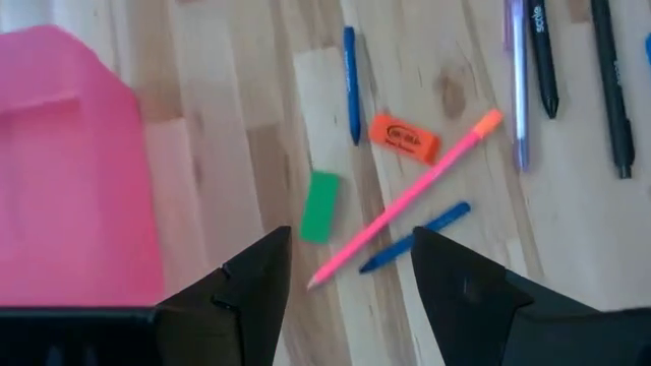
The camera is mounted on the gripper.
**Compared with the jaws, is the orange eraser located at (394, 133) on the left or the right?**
Right for the orange eraser located at (394, 133).

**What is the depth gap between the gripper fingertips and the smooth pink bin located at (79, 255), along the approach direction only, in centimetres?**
Roughly 11.0 cm.

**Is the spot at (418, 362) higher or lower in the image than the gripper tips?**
The spot at (418, 362) is lower in the image.

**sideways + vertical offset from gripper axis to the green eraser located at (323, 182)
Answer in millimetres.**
In the end effector's frame, pointing the fingers straight at the green eraser located at (323, 182) calls for a shift of 13 mm to the left and 22 mm down.

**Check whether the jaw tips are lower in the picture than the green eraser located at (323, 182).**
Yes.

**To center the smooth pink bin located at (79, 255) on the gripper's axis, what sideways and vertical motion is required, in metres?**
Shift 0.192 m to the left and 0.074 m down.

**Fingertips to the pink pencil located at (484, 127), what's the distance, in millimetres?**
166 mm from the fingertips.

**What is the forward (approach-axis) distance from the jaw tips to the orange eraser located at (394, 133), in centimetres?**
Approximately 13.4 cm.

